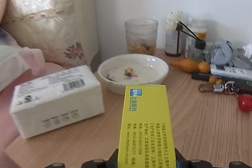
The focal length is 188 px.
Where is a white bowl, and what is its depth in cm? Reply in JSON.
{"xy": [133, 71], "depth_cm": 37.8}
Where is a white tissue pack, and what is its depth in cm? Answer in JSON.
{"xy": [56, 103], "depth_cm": 23.4}
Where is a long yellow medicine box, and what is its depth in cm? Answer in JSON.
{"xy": [146, 133], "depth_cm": 13.0}
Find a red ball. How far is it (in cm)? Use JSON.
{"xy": [246, 102], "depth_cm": 27.8}
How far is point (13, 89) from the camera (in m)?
0.362
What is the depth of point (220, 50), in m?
0.385
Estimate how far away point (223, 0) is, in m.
0.378
